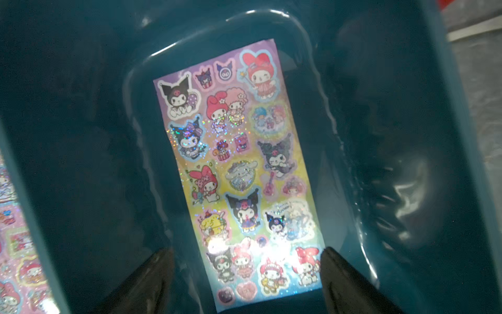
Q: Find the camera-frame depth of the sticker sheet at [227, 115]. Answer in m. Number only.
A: 0.120
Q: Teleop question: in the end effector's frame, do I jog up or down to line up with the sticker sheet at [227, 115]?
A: up
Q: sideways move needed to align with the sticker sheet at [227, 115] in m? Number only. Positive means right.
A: -0.014
